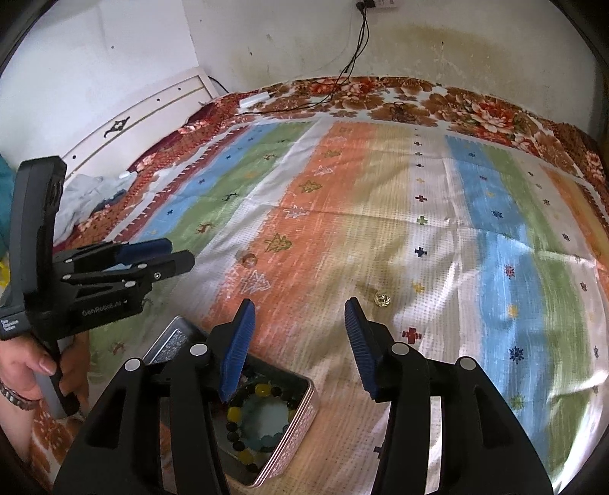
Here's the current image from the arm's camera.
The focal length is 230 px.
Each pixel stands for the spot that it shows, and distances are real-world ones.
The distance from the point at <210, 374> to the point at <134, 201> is 26 inches.
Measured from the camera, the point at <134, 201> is 21 inches away.
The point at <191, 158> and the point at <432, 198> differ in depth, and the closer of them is the point at <432, 198>.
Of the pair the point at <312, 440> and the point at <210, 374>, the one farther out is the point at <312, 440>.
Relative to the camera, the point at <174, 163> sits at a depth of 25 inches.
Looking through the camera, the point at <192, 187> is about 19 inches away.
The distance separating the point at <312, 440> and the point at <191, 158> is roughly 29 inches.
